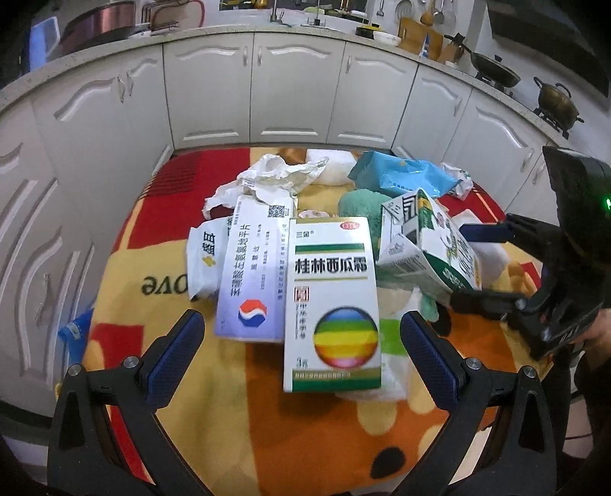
point column 383, row 183 range from camera = 221 mm.
point column 128, row 139 range from camera = 590 mm.
point column 228, row 372 range from camera = 138 mm.
point column 286, row 133 range from camera = 1236 mm.
